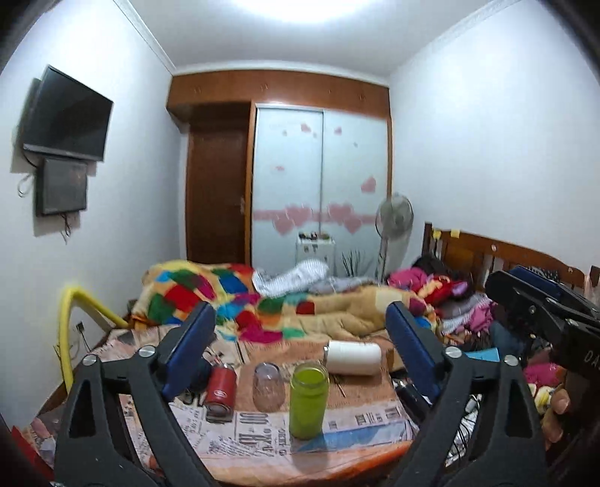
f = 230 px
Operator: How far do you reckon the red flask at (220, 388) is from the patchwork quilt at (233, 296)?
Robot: 0.745 m
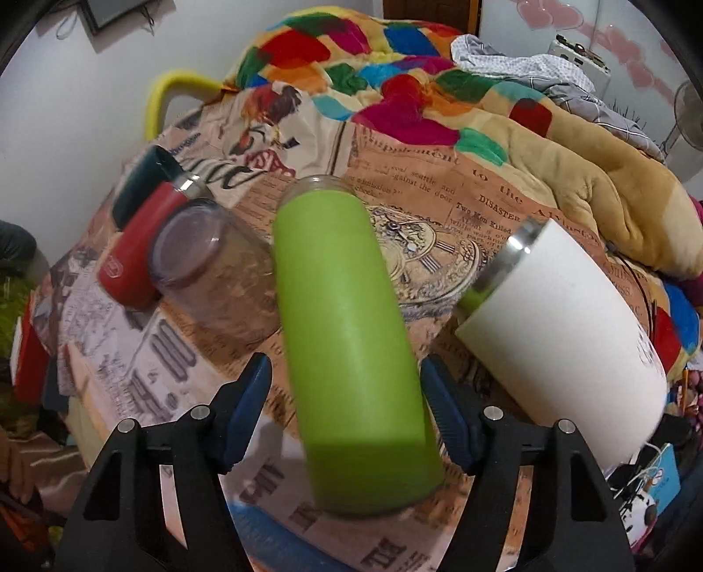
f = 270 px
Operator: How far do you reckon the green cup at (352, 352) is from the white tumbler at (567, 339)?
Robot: 0.091 m
